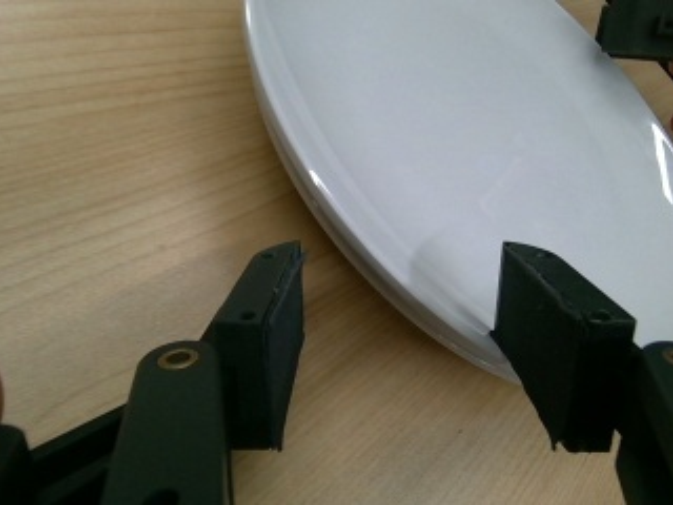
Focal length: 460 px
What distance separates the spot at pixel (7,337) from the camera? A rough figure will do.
9 cm
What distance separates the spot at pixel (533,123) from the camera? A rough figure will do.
20 cm
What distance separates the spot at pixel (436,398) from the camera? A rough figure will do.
13 cm
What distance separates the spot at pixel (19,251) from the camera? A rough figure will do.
10 cm
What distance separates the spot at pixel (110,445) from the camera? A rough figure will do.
7 cm
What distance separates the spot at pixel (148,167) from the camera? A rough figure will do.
12 cm
